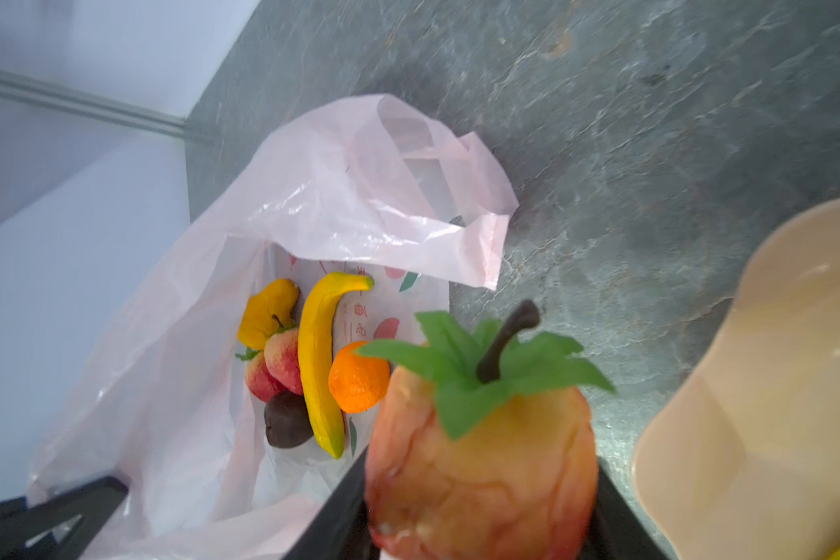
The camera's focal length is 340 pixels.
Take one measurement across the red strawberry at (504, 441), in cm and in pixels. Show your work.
Real size ≈ 4.7 cm
Edges: (368, 448), (593, 438)
Size in the image = √((593 - 368)² + (448 - 438)²) = 225 px
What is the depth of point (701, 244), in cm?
17.8
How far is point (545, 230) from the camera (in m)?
0.23
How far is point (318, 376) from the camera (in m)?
0.37
